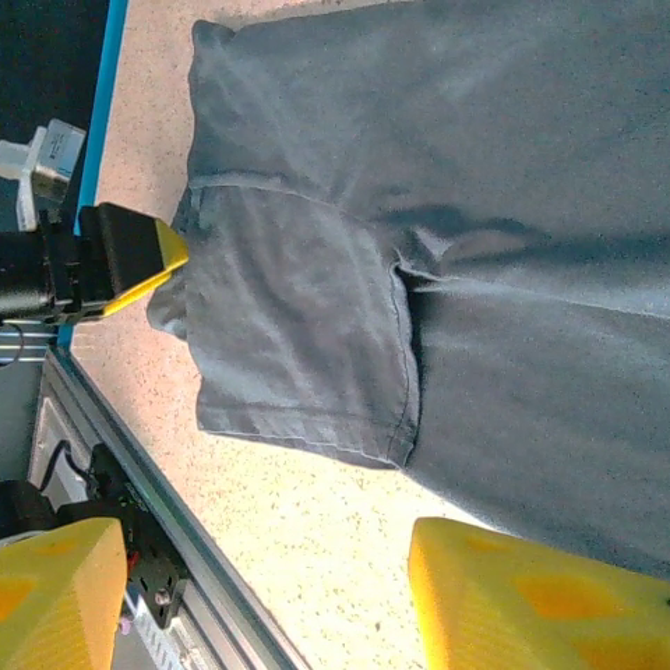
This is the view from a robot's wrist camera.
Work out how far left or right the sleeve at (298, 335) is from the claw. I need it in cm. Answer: Right 2.3 cm.
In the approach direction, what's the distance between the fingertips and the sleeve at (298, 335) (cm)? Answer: About 24.5 cm.
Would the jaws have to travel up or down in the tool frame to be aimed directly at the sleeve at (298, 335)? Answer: Down.
